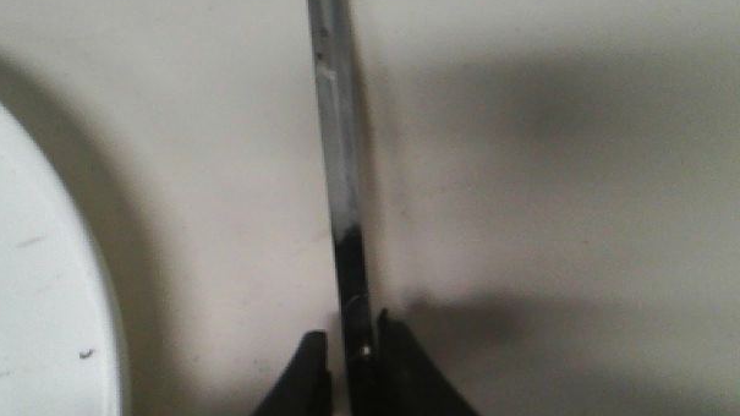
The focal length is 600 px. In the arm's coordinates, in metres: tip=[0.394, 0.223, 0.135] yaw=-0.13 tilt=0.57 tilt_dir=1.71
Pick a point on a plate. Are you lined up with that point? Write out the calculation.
Plate: pixel (39, 375)
Where the gripper would land: (366, 369)
Error right in the image: about -0.076 m
Error up in the image: about -0.001 m
Image right, in the arm's axes = (cos(yaw), sin(yaw)) = (cos(-0.13), sin(-0.13)) = (0.992, -0.130)
Image up, in the arm's axes = (-sin(yaw), cos(yaw)) = (0.130, 0.992)
Move = error right * image right + error up * image up = -0.076 * (0.992, -0.130) + (-0.001) * (0.130, 0.992) = (-0.076, 0.009) m
Target = tip + move = (0.394, 0.223) + (-0.076, 0.009) = (0.318, 0.232) m
Length of the move = sqrt((-0.076)^2 + 0.009^2) = 0.077 m
Lined up (within 0.02 m)? 0.077 >= 0.02, so no
